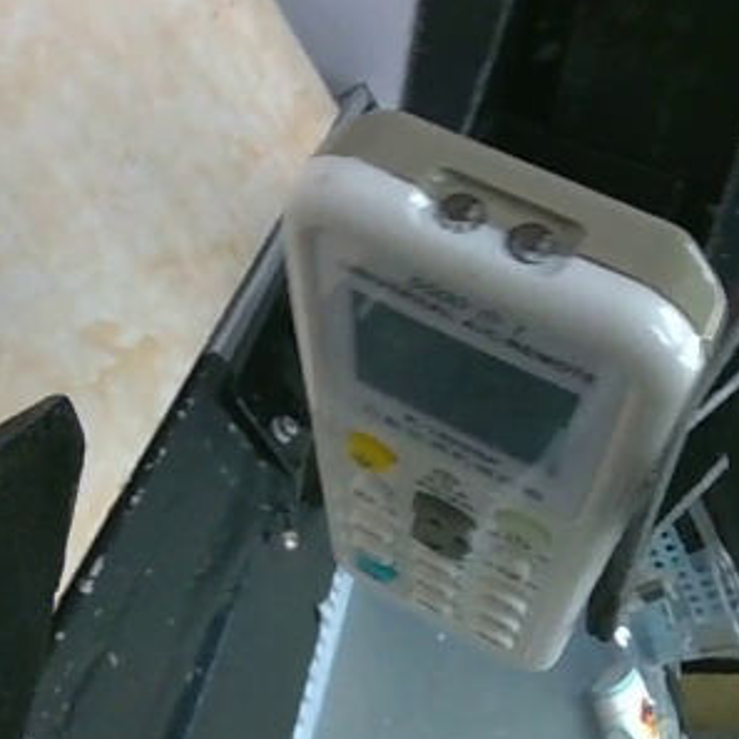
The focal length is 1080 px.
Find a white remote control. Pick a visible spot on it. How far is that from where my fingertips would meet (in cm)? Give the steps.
Where the fingertips would meet: at (410, 414), depth ≈ 14.9 cm
White remote control: at (506, 304), depth ≈ 11.1 cm
Ahead = object depth − fingertip depth = 11.1 − 14.9 = -3.8 cm
Right of the fingertips ≈ 1.0 cm
Down from the fingertips ≈ -1.6 cm
Distance = √(ahead² + right² + down²) = √((-3.8)² + 1.0² + (-1.6)²) = 4.2 cm
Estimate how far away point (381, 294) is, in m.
0.122
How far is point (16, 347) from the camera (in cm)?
38.0
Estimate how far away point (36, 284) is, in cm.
40.4
